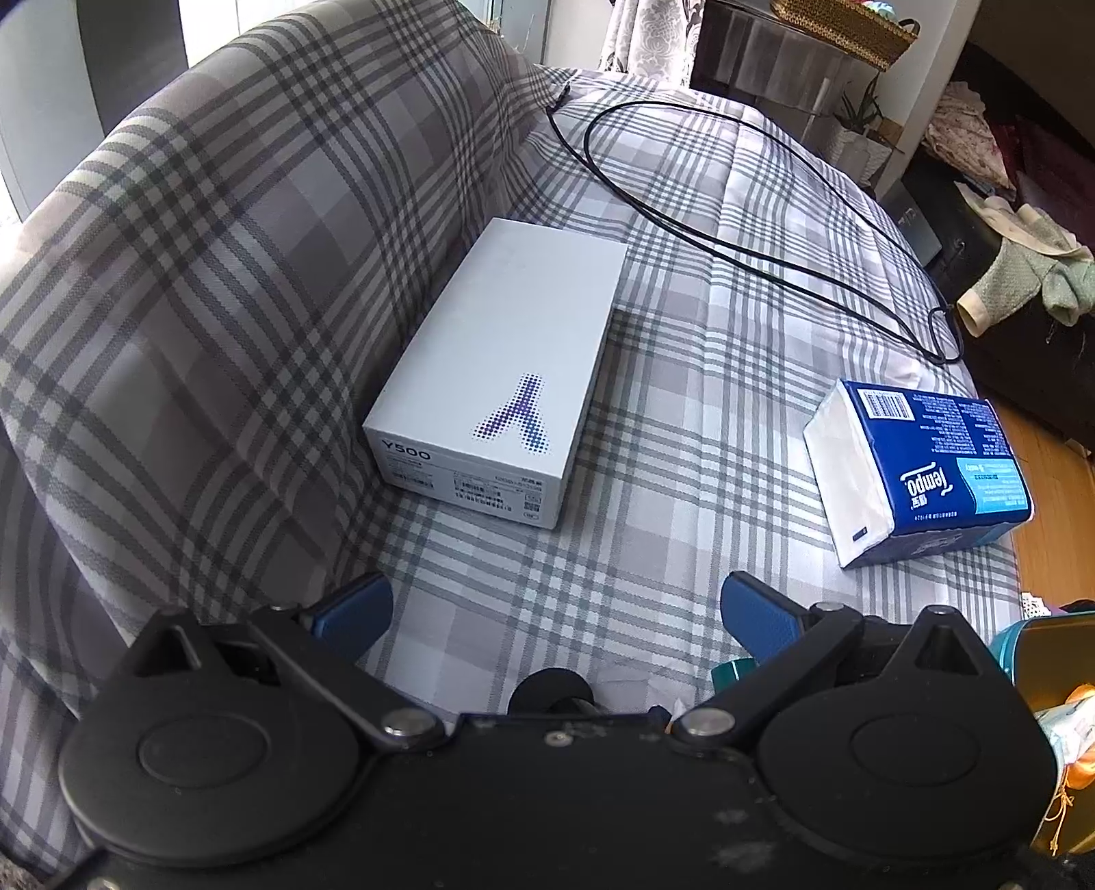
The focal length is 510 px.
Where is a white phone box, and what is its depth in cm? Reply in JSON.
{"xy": [500, 370], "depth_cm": 23.7}
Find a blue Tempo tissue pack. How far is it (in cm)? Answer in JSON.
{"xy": [918, 473], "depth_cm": 23.0}
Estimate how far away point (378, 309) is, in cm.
21.9
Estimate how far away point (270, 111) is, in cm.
14.4
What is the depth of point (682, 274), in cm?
37.7
